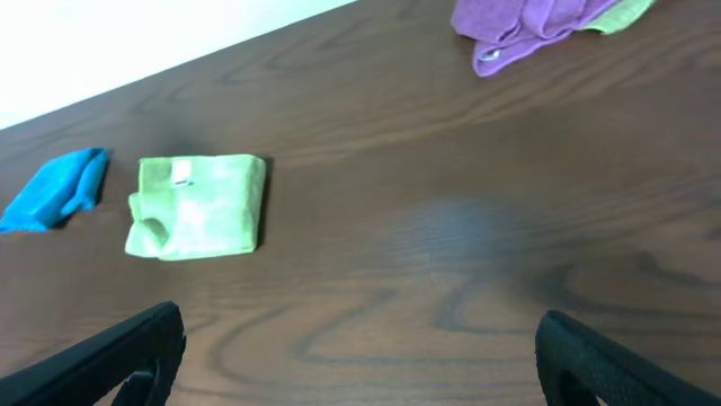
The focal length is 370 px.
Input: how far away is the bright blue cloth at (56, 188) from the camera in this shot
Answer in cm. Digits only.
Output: 57.7
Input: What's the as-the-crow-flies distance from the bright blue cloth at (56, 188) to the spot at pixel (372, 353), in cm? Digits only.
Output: 57.3
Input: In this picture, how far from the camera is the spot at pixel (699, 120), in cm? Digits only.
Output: 33.9
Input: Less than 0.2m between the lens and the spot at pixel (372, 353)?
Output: no
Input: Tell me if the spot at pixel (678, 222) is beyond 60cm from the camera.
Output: no
